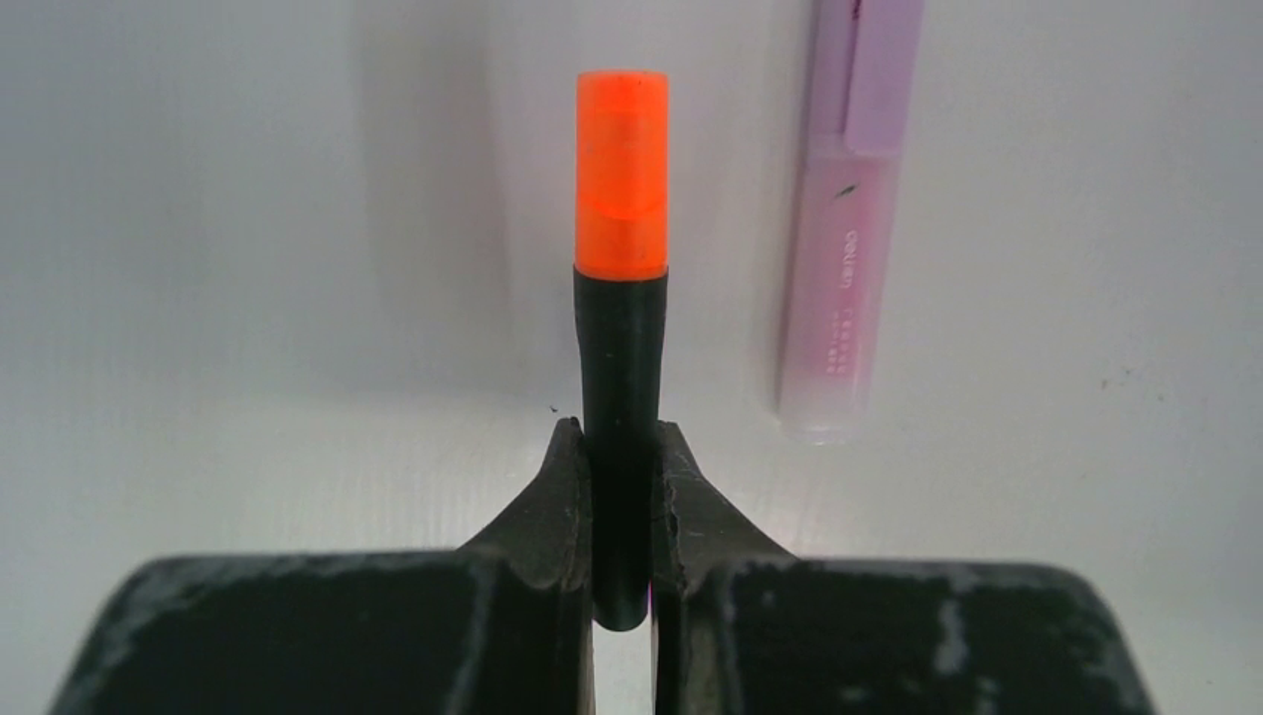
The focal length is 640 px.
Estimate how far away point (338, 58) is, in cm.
14.3
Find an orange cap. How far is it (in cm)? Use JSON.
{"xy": [620, 197], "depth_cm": 10.2}
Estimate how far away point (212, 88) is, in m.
0.140
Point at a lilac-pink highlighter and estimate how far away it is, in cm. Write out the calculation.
Location: (866, 29)
Endpoints: (798, 211), (891, 224)
Size in the image = √((891 − 798)² + (224 − 211)²) = 94 px
True size ≈ 2.4 cm
Depth = focal length × true size / size in the image = 640 × 2.4 / 94 = 16.3 cm
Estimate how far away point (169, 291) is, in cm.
14.8
